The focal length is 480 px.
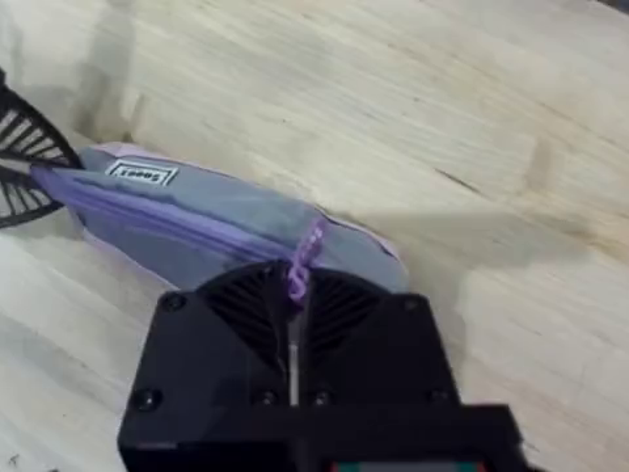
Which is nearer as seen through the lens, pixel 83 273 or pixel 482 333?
pixel 482 333

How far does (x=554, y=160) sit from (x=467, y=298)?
0.334 ft

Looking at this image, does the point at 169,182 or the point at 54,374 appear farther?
the point at 54,374

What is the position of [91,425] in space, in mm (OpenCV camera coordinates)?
(-154, 131, 325)

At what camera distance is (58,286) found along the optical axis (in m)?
0.330

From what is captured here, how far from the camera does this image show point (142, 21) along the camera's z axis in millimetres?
331

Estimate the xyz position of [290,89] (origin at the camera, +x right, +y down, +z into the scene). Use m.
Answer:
(-0.017, -0.099, 0.321)

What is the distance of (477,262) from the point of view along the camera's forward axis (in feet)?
1.011

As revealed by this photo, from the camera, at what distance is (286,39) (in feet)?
1.056

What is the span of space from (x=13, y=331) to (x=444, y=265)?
301mm

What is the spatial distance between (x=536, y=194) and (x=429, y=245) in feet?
0.239

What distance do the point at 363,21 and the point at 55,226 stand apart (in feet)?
0.838

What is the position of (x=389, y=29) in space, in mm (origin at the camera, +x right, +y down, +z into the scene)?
(49, -136, 317)

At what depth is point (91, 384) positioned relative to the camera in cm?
32.6

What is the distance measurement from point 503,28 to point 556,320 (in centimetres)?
18.7

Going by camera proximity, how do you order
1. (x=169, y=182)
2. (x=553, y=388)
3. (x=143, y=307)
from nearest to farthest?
(x=169, y=182) → (x=553, y=388) → (x=143, y=307)

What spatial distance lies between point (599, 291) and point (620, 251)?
2.8 centimetres

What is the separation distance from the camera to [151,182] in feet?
0.800

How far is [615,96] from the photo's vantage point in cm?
30.5

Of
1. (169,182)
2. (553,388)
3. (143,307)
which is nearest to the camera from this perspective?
(169,182)

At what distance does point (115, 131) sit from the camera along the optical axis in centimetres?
33.0

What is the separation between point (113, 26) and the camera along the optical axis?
0.332 meters
